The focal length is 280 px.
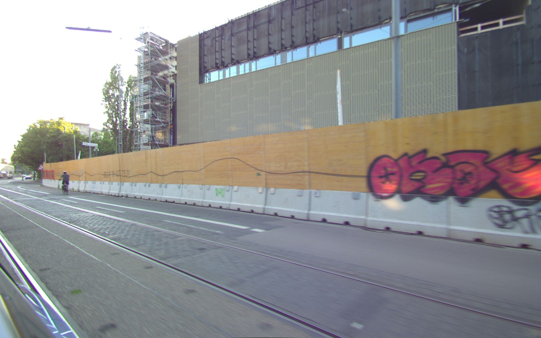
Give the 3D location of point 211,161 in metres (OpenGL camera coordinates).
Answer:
(-2.58, 0.30, -13.15)

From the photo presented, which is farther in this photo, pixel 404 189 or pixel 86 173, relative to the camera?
pixel 86 173

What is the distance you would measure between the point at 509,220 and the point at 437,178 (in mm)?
1597

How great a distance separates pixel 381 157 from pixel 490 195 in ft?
8.35

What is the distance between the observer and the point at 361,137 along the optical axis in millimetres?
8239

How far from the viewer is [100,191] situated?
2270 cm

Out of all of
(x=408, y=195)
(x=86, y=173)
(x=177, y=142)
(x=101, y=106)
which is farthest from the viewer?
(x=101, y=106)

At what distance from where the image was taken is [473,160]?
647 centimetres

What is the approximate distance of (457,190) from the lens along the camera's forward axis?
6.70 metres

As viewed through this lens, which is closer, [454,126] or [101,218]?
[454,126]

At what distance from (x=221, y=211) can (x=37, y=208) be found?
8930mm

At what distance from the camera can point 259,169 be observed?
36.3 ft

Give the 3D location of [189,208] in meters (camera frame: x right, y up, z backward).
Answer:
(-3.58, -1.84, -13.14)

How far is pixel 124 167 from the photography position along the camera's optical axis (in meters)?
19.7

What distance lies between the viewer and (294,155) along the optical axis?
992 centimetres

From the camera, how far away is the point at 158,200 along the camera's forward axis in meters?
16.2

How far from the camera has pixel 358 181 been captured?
332 inches

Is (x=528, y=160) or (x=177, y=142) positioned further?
(x=177, y=142)

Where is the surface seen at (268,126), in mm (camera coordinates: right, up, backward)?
(266, 4355, -30484)

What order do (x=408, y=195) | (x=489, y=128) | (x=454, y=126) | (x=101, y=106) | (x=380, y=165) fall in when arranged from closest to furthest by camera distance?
1. (x=489, y=128)
2. (x=454, y=126)
3. (x=408, y=195)
4. (x=380, y=165)
5. (x=101, y=106)

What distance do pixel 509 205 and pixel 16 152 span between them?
9389cm

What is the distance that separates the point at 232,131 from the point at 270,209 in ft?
78.0

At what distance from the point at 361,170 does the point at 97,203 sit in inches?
561
